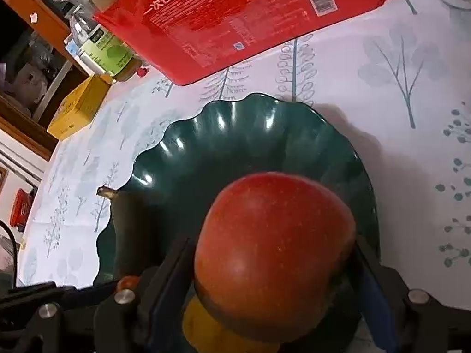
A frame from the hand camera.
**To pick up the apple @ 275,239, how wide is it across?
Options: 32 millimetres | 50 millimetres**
50 millimetres

